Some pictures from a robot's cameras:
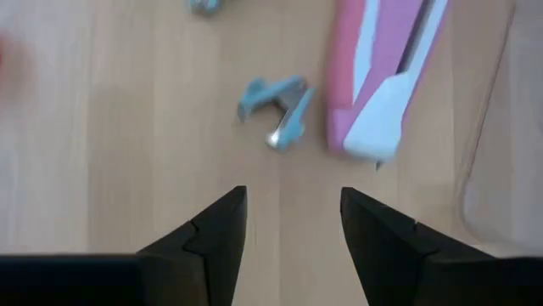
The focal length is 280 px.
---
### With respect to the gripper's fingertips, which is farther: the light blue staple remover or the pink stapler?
pink stapler

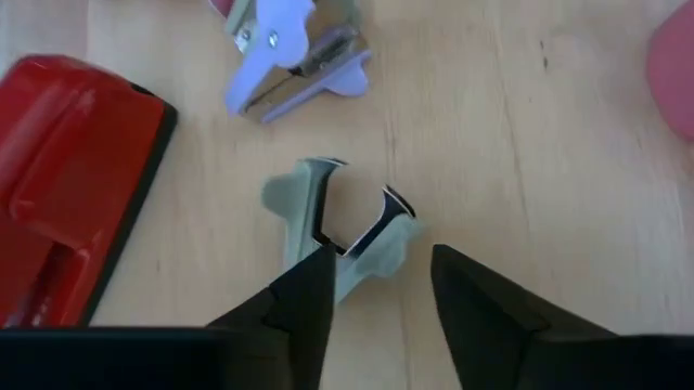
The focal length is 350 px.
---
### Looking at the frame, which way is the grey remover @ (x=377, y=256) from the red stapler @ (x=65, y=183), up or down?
down

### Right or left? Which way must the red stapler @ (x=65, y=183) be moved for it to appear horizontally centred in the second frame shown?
right

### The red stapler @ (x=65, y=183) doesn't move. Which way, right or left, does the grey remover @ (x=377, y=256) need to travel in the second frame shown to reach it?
left

